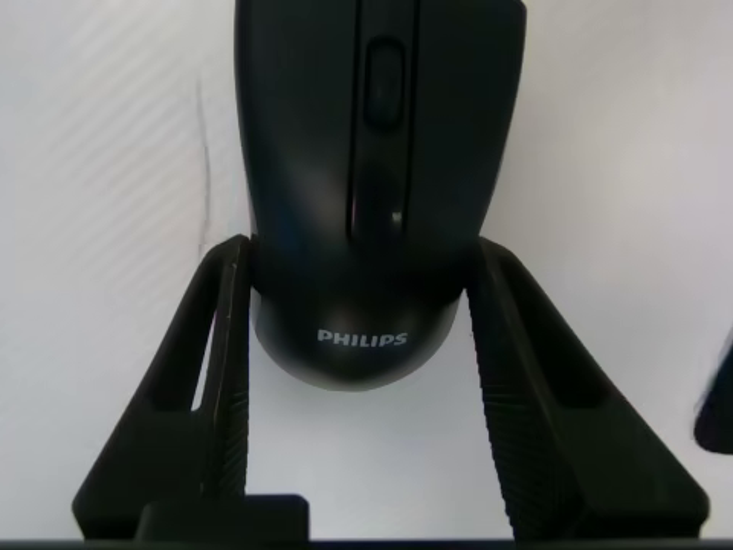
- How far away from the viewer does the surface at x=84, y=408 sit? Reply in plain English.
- The depth is 18.0 cm.
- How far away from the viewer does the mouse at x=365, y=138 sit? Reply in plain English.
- Estimated at 9.6 cm.
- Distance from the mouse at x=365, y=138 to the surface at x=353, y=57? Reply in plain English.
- About 1.5 cm, straight-line.
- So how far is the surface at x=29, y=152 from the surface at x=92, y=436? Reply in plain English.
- ~11.1 cm
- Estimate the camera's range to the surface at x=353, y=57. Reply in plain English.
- 9.2 cm, roughly.
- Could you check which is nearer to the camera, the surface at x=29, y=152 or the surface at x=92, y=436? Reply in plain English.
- The nearer one is the surface at x=29, y=152.
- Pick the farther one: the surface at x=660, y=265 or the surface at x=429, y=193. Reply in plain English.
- The surface at x=660, y=265, by depth.
